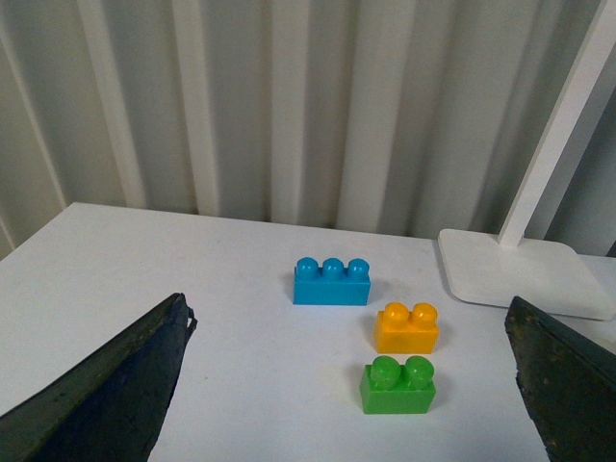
[request] How wide should I open the fingers to get around the yellow block, in cm?
[reply] 7.0 cm
[request] distance from camera to the yellow block, in cm?
[reply] 42.5 cm
